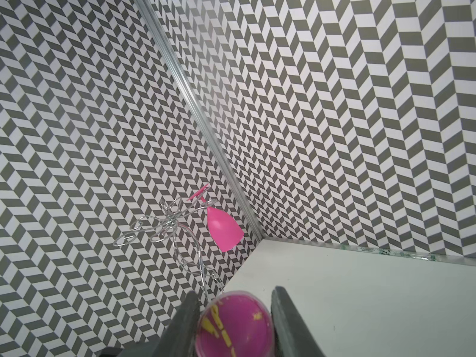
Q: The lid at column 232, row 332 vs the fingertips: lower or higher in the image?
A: lower
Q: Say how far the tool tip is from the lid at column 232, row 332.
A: approximately 1.6 centimetres
